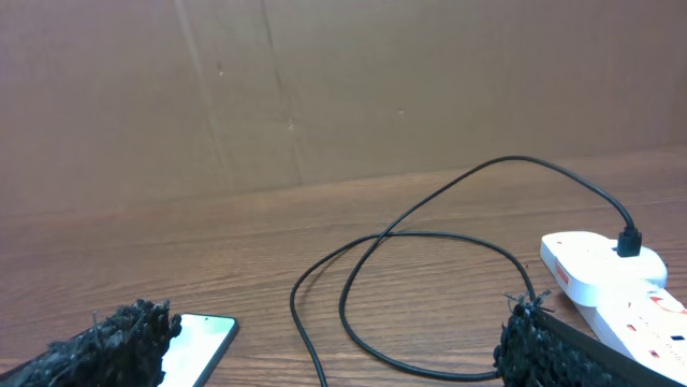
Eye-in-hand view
### tool tip to the plug, distance please
Give it in cm.
28.5

### What lateral offset separates the white adapter from the gripper's fingertips? Give it in cm. Count right as positive.
+22.3

### how far in front of the tool tip is the white adapter, along the approach
Give it in cm.
12.9

